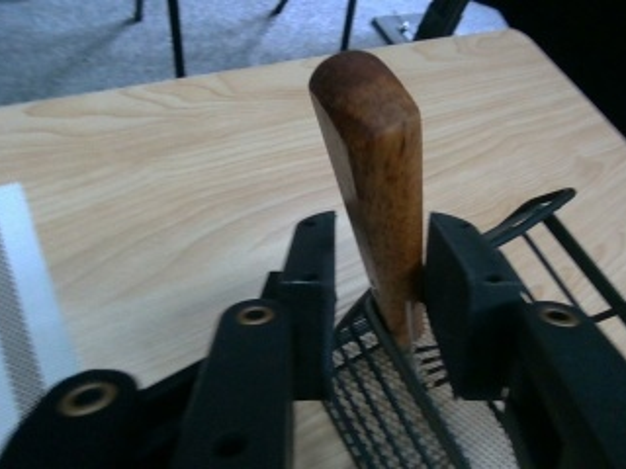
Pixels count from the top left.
1. Depth comparison between the surface at (605, 32) and the surface at (135, 114): which is farther? Answer in a sentence.
Of the pair the surface at (605, 32) and the surface at (135, 114), the one farther out is the surface at (605, 32).
2. How far into the scene is the surface at (81, 53), counting from the camera (m)? Answer in a sentence.
The depth at the surface at (81, 53) is 1.095 metres.
3. The surface at (580, 192) is how far from the camera (m)? Answer in a sentence.
The camera sees the surface at (580, 192) at a depth of 0.353 metres.
4. What's the depth to the surface at (310, 24) (m)? Answer in a sentence.
In this image, the depth of the surface at (310, 24) is roughly 1.353 metres.
5. From the surface at (184, 133), how far is the surface at (580, 192) (m)? Answer in a sentence.
The actual distance between the surface at (184, 133) and the surface at (580, 192) is close to 0.326 metres.
6. Is the gap between the camera and the surface at (184, 133) smaller than 0.1 metres?
no
7. Please tell me the depth of the surface at (581, 286) as seen from the camera. Answer in m. Answer in a sentence.
The distance between the lens and the surface at (581, 286) is 0.299 metres.
